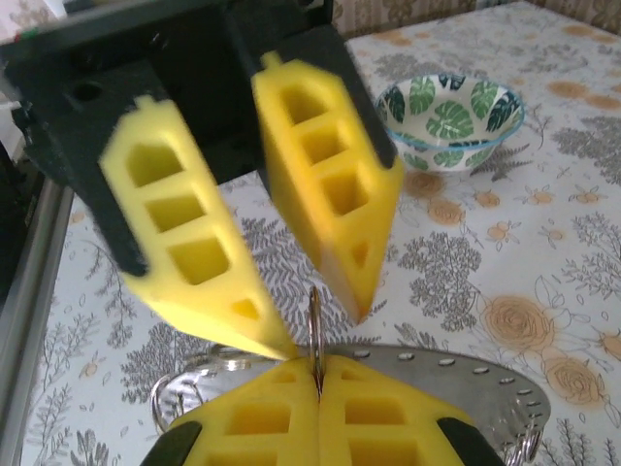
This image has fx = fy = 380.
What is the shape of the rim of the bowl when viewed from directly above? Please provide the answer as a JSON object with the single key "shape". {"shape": "round"}
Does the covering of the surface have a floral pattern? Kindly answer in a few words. Yes, it does.
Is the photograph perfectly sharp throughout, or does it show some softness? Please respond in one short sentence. The photograph shows some softness rather than being perfectly sharp throughout.
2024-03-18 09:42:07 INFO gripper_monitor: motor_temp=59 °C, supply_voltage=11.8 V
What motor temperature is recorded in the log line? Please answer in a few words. 59 °C
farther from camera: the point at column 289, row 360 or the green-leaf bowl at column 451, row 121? The green-leaf bowl at column 451, row 121.
